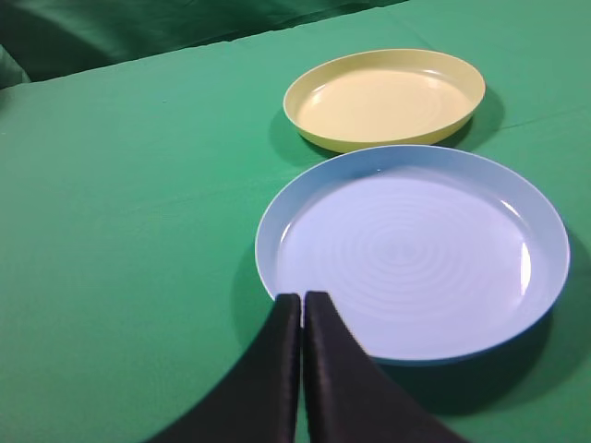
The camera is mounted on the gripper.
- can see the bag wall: 0
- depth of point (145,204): 409 mm
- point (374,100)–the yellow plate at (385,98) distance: 12 mm
